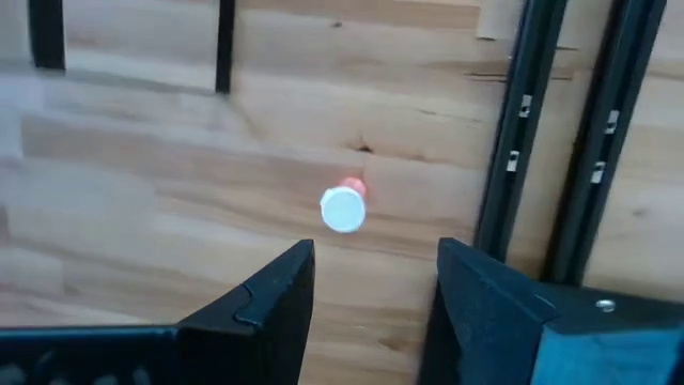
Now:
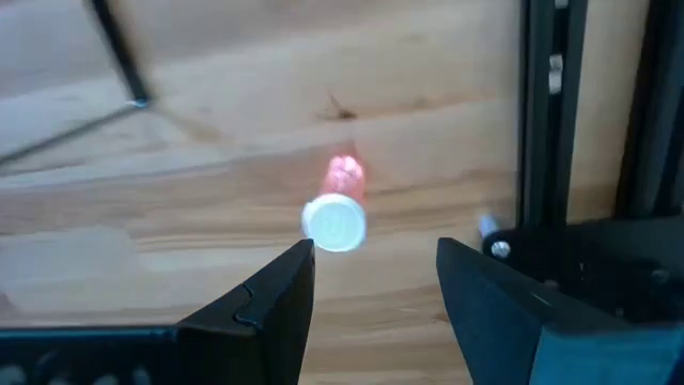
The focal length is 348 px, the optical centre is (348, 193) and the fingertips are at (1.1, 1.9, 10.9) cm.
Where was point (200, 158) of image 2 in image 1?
[246, 147]
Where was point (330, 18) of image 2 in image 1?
[376, 81]
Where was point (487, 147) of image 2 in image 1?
[458, 203]
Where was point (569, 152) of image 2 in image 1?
[512, 221]
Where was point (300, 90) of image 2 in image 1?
[339, 121]
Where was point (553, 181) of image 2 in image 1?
[498, 238]
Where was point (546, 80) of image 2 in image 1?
[506, 165]
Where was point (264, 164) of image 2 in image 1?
[292, 166]
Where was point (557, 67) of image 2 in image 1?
[514, 159]
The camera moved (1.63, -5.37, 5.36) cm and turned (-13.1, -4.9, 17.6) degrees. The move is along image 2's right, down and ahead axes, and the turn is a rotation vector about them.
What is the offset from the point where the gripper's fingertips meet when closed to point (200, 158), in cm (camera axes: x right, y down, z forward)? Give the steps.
In image 1: (246, 147)
Lens distortion: small
Corrected for the turn = (246, 147) rotated by (13.1, 4.9, -17.6) degrees = (252, 96)
Disparity in y = 96 - 158 = -62 px
Pixels from centre = 96 - 193 = -97 px
Depth = (focal length · move down - pixels from centre · move ahead) / disparity = (348 · (-5.37) - (-97) · 5.36) / (-62) = (-1868.76 - (-519.92)) / (-62) = -1348.84 / (-62) = 21.8 cm
Right of the camera = (x - centre x) · depth / focal length = (200 - 348) · 21.8 / 348 = -9.3 cm
Down from the camera = (y - centre y) · depth / focal length = (158 - 193) · 21.8 / 348 = -2.2 cm
From the fingertips = (right, down, depth) - fingertips = (-9.3, -2.2, 21.8) - (1.1, 1.9, 10.9) = (-10.4, -4.1, 10.9) cm
Is that point where the fingertips would close? no
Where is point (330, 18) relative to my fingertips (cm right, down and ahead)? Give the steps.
In image 1: (376, 81)
Lens distortion: small
Corrected for the turn = (376, 81) rotated by (13.1, 4.9, -17.6) degrees = (358, -24)
Disparity in y = -24 - 18 = -42 px
Pixels from centre = -24 - 193 = -217 px
Depth = (focal length · move down - pixels from centre · move ahead) / disparity = (348 · (-5.37) - (-217) · 5.36) / (-42) = (-1868.76 - (-1163.12)) / (-42) = -705.64 / (-42) = 16.8 cm
Right of the camera = (x - centre x) · depth / focal length = (330 - 348) · 16.8 / 348 = -0.9 cm
Down from the camera = (y - centre y) · depth / focal length = (18 - 193) · 16.8 / 348 = -8.4 cm
From the fingertips = (right, down, depth) - fingertips = (-0.9, -8.4, 16.8) - (1.1, 1.9, 10.9) = (-2.0, -10.3, 5.9) cm
Is that point where the fingertips would close? no
